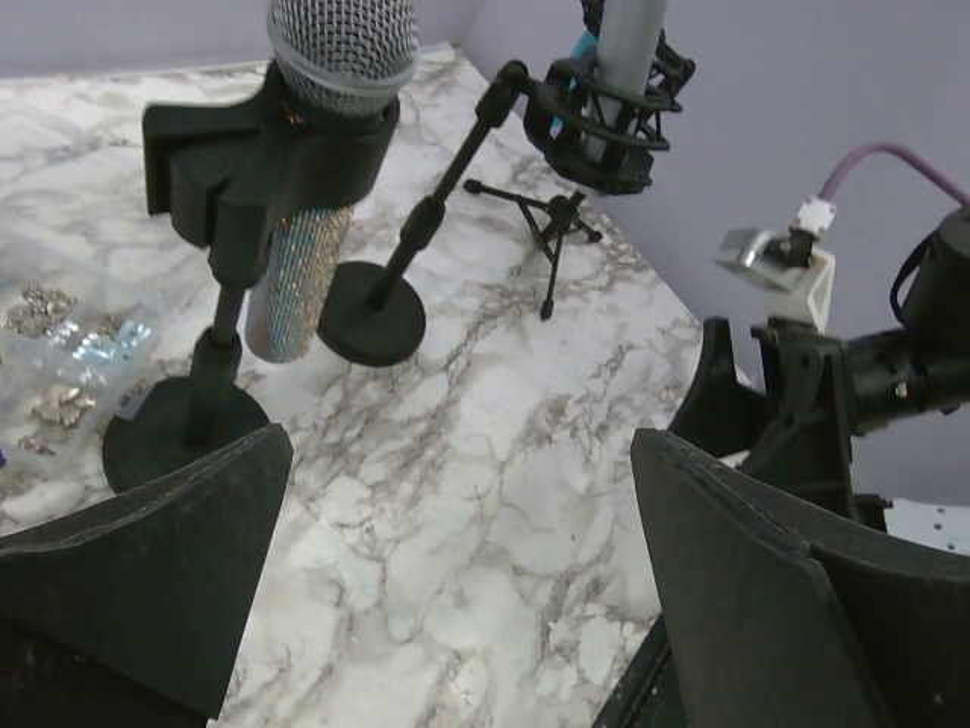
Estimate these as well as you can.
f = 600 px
Hey, can you tell me whether the clip stand at x=372, y=319 is closer to the camera or farther from it than the grey microphone at x=344, y=53?
farther
In this photo, would you say the clip stand at x=372, y=319 is down or up from the grey microphone at x=344, y=53?
down
Horizontally in the frame, is the hand to the right or left of the clip stand at x=372, y=319?
right
Quick one: is the gripper right or left of the grey microphone at x=344, y=53 in the frame?
right
